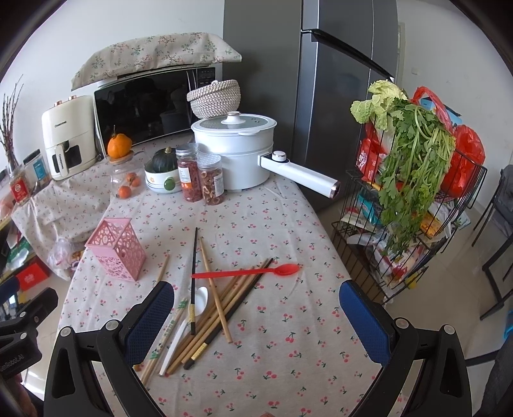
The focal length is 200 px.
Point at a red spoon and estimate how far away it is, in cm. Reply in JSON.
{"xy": [285, 269], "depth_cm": 34.9}
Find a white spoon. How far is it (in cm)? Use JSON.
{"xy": [202, 293], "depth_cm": 30.2}
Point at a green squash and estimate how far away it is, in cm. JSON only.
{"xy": [164, 158], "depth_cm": 49.2}
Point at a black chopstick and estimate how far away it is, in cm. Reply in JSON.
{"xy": [189, 364], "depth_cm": 21.4}
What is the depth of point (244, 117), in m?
0.522
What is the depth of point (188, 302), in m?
0.296
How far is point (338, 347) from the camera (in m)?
0.233
